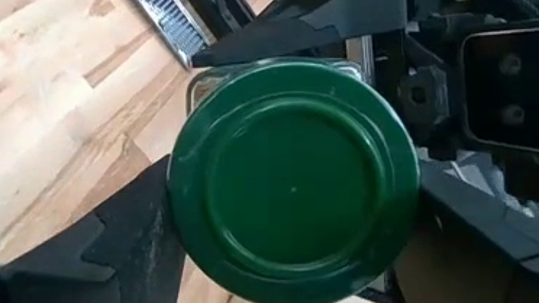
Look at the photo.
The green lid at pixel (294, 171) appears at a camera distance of 3.3 inches.
